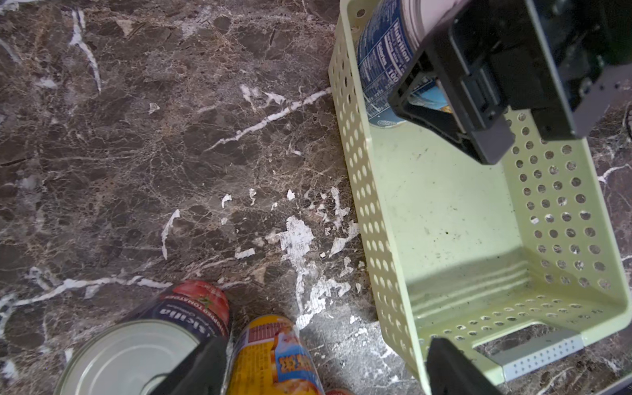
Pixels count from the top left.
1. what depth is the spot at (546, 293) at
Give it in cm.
about 28.0 centimeters
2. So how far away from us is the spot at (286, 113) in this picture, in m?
about 0.278 meters
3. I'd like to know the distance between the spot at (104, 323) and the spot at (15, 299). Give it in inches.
about 2.6 inches
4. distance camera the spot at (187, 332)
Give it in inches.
about 5.9 inches
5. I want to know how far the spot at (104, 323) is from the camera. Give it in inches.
about 9.2 inches
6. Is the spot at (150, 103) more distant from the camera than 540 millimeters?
no
